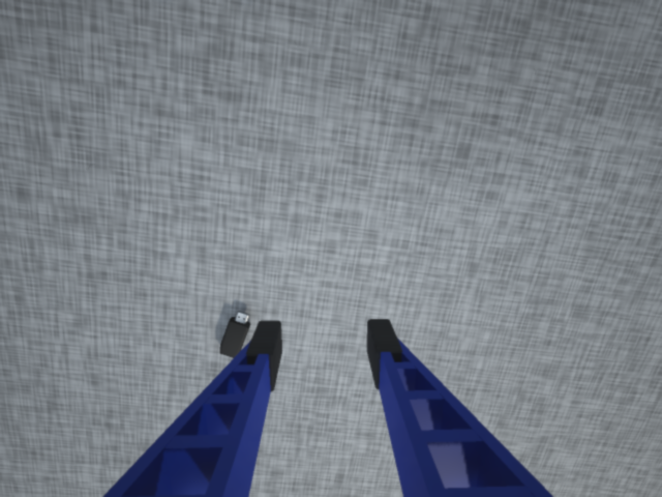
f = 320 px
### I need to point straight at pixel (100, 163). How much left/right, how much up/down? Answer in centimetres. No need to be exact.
Left by 13 centimetres, up by 6 centimetres.

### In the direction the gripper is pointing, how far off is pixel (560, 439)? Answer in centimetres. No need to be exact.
10 centimetres.

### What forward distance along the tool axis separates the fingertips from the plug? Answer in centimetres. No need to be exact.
9 centimetres.

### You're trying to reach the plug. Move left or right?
Left.

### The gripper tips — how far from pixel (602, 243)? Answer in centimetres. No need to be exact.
21 centimetres.

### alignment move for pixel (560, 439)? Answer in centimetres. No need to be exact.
Right by 19 centimetres, down by 15 centimetres.

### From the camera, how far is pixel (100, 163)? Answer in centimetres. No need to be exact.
18 centimetres.

